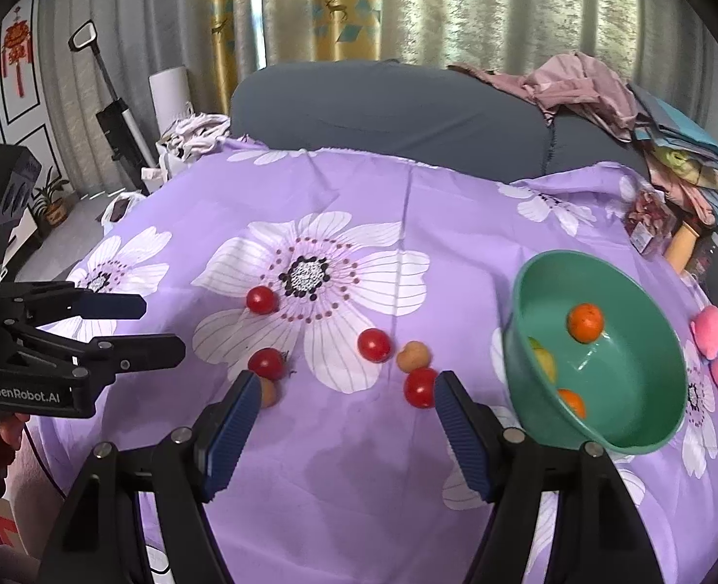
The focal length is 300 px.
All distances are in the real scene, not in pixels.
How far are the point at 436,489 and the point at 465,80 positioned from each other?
0.692 m

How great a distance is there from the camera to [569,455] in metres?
0.063

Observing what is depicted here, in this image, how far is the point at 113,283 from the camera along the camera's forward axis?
11.58 inches

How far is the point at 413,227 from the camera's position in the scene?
0.369 m

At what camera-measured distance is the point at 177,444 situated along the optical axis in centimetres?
6.4

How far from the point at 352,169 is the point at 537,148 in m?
0.392

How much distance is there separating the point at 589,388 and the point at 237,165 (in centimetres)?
65.2

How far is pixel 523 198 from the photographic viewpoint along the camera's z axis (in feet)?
1.501

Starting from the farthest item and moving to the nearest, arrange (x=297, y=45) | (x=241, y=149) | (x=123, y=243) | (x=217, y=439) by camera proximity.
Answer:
(x=297, y=45)
(x=241, y=149)
(x=123, y=243)
(x=217, y=439)

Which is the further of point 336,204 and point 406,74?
point 406,74

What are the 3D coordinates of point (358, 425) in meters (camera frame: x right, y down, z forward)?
(0.000, 0.097, 0.201)

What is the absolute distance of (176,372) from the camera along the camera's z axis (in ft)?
0.679

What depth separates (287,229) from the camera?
0.334m

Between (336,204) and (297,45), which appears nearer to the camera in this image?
(336,204)

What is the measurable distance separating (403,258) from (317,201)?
17.1 cm

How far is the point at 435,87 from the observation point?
49.8 cm

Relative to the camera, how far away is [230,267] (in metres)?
0.289

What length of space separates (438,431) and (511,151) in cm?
56.4

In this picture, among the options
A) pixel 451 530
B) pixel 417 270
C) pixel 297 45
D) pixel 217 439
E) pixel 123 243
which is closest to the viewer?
pixel 217 439

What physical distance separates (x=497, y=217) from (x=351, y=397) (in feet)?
1.124

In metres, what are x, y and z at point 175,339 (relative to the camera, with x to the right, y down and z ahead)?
(-0.093, 0.024, 0.130)

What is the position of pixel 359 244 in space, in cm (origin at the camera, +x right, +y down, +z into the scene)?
(0.1, -5.0, 30.7)

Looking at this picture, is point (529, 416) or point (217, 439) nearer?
point (217, 439)
